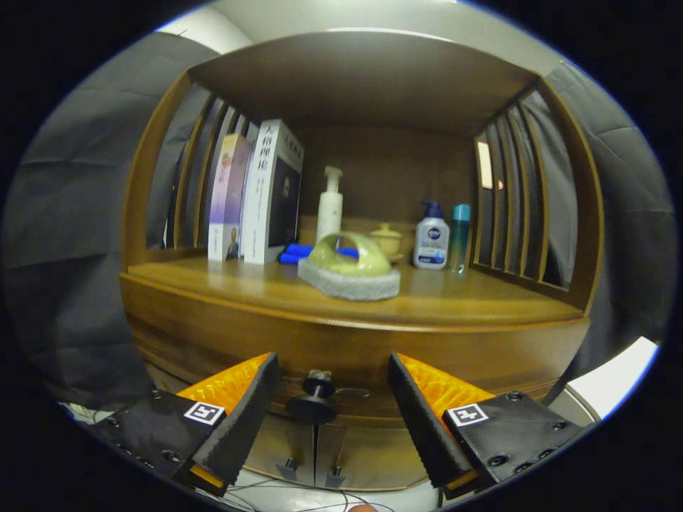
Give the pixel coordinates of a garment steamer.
Not in this picture
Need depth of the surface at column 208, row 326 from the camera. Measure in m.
0.160 m
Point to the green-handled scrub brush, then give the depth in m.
column 350, row 267, 0.196 m
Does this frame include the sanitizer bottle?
Yep
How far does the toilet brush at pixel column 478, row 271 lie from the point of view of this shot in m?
Toilet brush not found
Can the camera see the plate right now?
Nope
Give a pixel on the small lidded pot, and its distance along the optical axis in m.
column 387, row 240, 0.400 m
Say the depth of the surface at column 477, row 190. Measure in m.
0.447 m
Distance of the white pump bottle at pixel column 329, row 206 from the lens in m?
0.406 m
